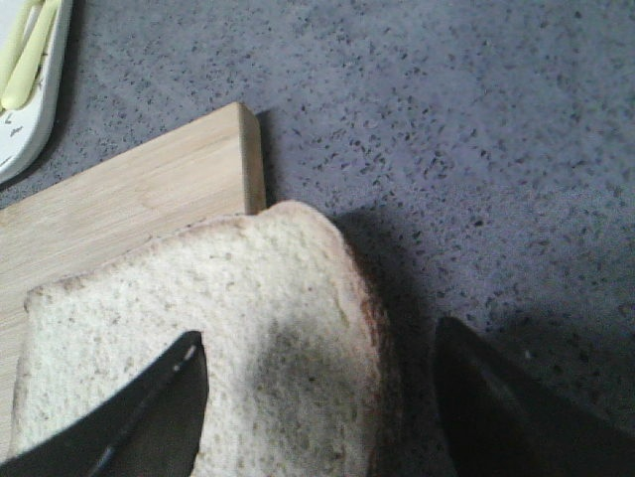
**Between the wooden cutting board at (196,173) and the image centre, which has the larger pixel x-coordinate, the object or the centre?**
the centre

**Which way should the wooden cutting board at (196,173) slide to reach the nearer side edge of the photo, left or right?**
left

